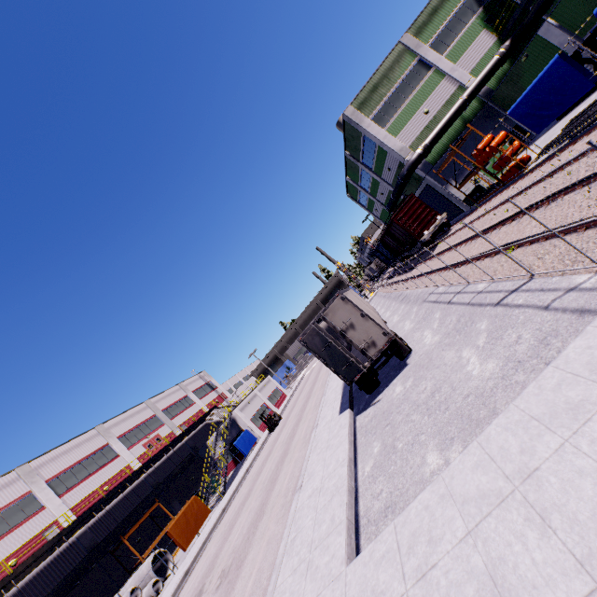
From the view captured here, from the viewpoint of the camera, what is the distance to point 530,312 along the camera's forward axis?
6.63 m

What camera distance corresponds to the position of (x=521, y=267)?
757 centimetres

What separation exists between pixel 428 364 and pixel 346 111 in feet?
90.1

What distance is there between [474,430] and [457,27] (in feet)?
119

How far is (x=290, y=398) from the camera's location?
44.8 m

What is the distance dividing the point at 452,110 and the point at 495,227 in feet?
61.5

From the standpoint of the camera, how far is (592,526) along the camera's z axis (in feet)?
9.03

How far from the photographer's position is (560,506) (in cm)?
311

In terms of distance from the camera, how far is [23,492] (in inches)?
961

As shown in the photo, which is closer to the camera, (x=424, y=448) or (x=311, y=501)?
(x=424, y=448)

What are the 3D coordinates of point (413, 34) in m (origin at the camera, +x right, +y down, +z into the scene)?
(10.72, -24.60, 27.77)

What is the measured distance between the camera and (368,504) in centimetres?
708

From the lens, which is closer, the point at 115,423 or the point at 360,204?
the point at 115,423

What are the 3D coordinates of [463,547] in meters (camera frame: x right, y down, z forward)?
(2.04, 3.07, 3.69)

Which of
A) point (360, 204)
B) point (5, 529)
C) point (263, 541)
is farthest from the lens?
point (360, 204)

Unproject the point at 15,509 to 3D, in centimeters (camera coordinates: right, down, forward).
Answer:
(-2213, 1651, 2333)

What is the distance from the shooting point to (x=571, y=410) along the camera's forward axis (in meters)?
3.79

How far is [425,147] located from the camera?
2631cm

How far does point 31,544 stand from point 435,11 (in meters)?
55.5

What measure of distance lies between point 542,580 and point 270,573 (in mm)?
8139

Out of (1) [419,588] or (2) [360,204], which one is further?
(2) [360,204]

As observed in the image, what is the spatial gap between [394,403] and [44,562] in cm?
2949

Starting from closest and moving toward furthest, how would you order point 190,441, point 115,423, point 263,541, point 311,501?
1. point 311,501
2. point 263,541
3. point 115,423
4. point 190,441
